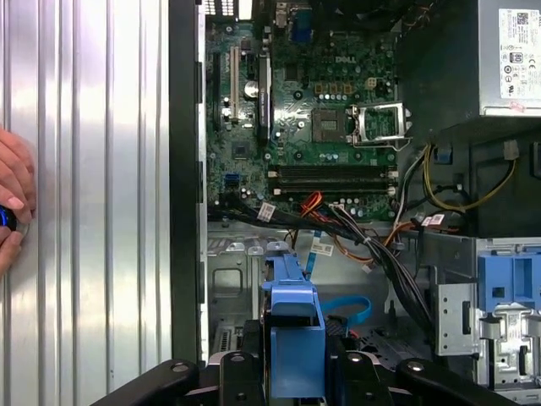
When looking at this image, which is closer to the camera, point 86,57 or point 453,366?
point 453,366

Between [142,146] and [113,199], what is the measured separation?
0.243 feet

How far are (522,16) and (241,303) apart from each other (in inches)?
16.01

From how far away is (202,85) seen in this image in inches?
9.97

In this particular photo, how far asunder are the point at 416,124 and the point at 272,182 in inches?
7.11

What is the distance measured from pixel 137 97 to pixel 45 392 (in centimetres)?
37.9

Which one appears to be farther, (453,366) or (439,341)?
(453,366)

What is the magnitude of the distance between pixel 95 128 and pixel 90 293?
0.668 ft

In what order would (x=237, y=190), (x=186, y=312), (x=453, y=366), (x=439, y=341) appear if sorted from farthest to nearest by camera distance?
(x=237, y=190) → (x=453, y=366) → (x=439, y=341) → (x=186, y=312)

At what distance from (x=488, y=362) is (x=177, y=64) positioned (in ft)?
1.147

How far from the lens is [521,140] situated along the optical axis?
0.350m

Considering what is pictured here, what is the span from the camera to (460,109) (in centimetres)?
31.3

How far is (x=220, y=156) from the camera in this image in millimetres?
407

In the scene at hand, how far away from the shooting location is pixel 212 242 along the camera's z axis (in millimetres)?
359

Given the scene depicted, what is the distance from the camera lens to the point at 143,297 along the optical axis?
1.361 feet

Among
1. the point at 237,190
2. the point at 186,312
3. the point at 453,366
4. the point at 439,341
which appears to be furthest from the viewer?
the point at 237,190

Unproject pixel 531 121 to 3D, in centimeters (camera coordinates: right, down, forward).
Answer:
(24.2, -7.9, 30.6)

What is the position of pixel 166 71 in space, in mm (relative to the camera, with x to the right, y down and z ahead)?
(-129, -171, 421)

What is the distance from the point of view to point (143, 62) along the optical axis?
0.418 m

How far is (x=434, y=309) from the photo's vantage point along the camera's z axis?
0.298 m

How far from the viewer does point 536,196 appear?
339mm

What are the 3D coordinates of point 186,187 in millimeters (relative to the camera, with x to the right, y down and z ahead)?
(-61, -14, 249)

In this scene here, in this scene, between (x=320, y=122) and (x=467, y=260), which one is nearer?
(x=467, y=260)
